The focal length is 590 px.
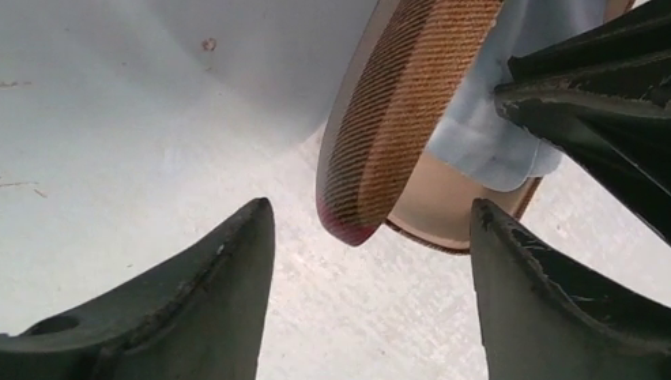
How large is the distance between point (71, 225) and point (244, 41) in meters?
0.076

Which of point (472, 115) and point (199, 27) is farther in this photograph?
point (472, 115)

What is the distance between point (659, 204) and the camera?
16.1 cm

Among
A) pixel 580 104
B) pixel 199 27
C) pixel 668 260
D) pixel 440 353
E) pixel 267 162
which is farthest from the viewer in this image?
pixel 668 260

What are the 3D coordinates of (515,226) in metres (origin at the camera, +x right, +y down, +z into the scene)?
(0.037, 0.007, 0.118)

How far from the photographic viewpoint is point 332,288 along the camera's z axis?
0.219m

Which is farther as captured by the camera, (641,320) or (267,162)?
(267,162)

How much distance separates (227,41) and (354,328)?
11.7cm

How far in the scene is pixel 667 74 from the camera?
0.122m

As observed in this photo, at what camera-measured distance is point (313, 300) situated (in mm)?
218

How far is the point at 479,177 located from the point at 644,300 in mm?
125

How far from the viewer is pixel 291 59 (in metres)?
0.185

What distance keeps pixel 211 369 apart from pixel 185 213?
0.102 meters

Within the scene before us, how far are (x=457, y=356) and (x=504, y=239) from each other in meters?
0.151

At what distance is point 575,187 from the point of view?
0.780ft

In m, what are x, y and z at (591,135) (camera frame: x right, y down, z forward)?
(0.075, -0.016, 0.164)

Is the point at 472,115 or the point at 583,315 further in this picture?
the point at 472,115

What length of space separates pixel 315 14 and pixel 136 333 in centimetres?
13.3

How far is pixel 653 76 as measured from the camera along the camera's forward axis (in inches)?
4.91

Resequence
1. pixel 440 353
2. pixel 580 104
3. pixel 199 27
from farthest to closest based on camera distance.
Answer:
1. pixel 440 353
2. pixel 199 27
3. pixel 580 104

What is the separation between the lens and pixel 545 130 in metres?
0.179

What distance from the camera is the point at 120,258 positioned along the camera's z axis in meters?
0.192

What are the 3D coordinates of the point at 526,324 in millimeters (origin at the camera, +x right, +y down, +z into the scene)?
(31, 21, 93)
